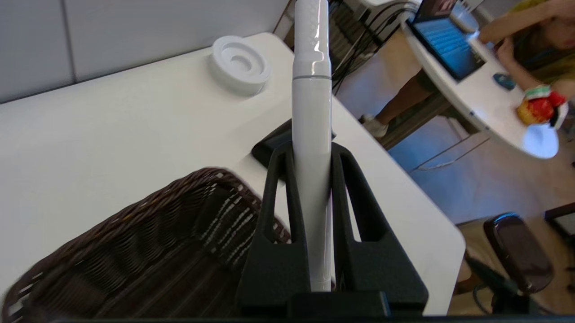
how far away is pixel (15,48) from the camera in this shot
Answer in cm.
Roughly 29.9 centimeters
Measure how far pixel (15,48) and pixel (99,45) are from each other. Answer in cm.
Roughly 8.4 centimeters
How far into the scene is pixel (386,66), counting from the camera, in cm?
Roughly 253.2 centimeters
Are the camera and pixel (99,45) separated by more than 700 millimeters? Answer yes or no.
No
